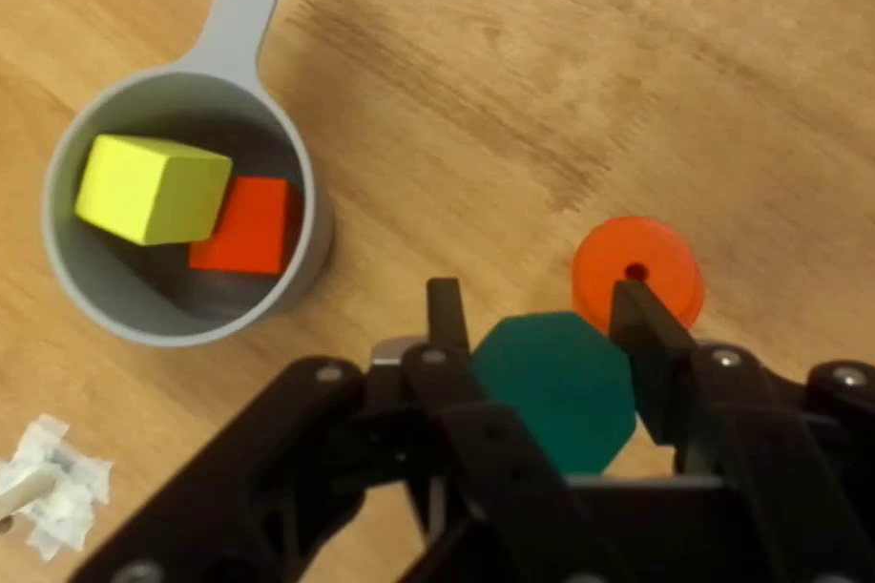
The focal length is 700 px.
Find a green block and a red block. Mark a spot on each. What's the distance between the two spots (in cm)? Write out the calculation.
Green block: pixel (559, 387), depth ~ 15.4 cm
Red block: pixel (244, 230), depth ~ 23.7 cm
Offset in the image plane ~ 9.6 cm
Depth offset = 23.7 - 15.4 = 8.3 cm
Distance = sqrt(offset in the image plane**2 + depth offset**2) = sqrt(9.6**2 + 8.3**2) = 12.7 cm
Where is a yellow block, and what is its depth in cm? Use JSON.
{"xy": [161, 189], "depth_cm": 21.2}
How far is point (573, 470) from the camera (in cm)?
14.9
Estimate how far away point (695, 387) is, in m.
0.120
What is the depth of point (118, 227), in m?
0.216
